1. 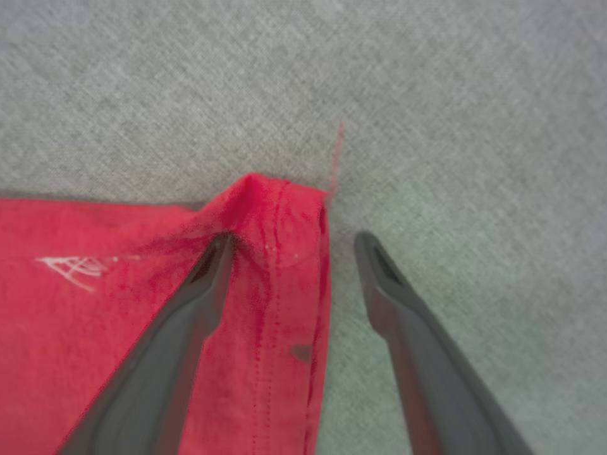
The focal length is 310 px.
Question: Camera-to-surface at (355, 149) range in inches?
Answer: 3.6 inches

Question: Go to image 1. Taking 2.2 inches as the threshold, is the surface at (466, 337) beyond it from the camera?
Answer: yes

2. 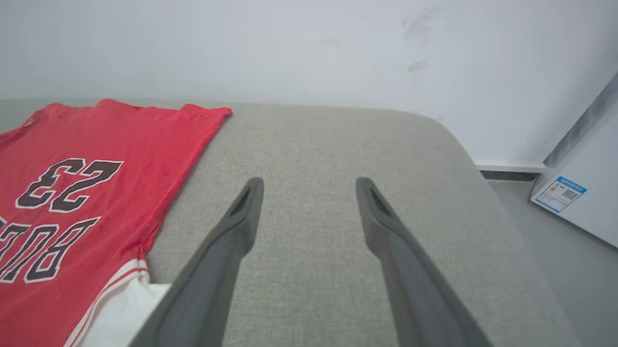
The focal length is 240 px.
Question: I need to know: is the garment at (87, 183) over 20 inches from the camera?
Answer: no

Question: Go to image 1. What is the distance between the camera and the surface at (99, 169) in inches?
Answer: 3.3 inches

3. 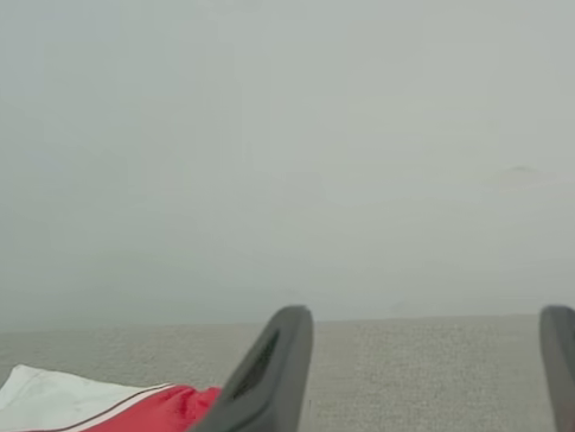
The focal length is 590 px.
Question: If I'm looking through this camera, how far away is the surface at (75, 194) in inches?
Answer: 28.1 inches

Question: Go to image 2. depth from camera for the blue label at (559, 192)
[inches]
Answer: 25.3 inches

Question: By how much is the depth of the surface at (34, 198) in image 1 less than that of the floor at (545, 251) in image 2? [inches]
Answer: 20.5 inches

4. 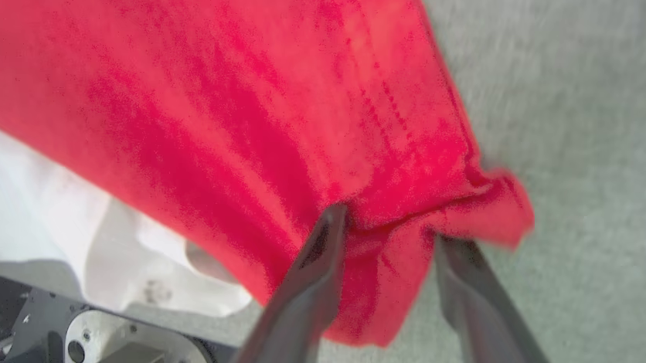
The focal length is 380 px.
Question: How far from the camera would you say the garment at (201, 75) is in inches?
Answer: 4.7 inches

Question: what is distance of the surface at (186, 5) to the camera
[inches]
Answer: 4.5 inches

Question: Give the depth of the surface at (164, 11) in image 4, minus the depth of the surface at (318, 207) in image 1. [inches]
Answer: 1.1 inches

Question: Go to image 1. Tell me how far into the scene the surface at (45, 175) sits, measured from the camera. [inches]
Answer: 3.2 inches

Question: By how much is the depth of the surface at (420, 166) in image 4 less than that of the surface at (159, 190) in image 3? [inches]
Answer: 23.1 inches

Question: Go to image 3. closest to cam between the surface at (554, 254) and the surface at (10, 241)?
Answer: the surface at (554, 254)

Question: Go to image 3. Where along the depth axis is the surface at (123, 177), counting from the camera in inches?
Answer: 27.3 inches

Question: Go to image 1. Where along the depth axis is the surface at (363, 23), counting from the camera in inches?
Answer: 3.3 inches

